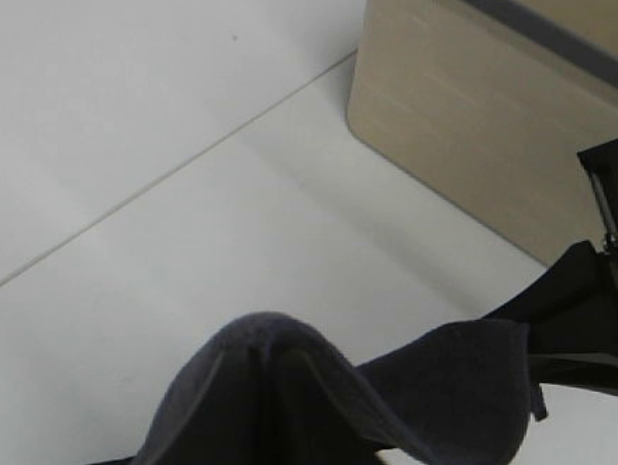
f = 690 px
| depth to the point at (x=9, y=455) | 18.5 inches |
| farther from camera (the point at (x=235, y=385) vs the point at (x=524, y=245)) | the point at (x=524, y=245) |
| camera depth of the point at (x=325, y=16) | 31.1 inches |
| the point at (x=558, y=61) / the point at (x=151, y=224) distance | 13.5 inches |
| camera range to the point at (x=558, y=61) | 18.6 inches |
